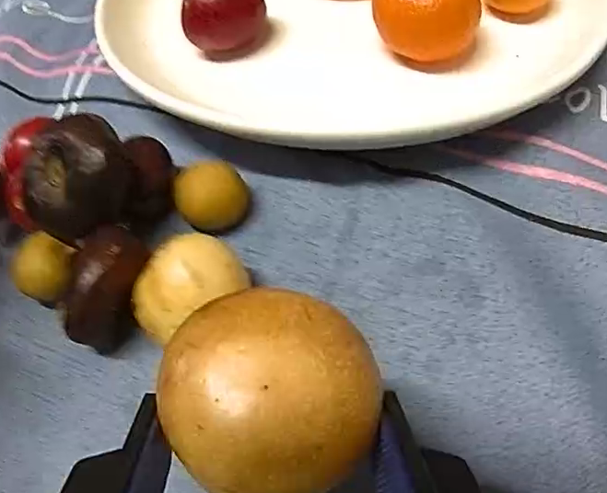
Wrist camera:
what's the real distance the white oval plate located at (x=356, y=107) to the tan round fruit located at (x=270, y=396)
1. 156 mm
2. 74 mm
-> 1
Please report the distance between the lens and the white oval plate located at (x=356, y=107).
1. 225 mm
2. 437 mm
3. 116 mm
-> 1
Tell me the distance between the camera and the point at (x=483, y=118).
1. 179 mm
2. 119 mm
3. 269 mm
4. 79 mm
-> 1
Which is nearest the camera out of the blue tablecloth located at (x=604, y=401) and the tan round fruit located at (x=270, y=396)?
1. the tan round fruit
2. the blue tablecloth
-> 1
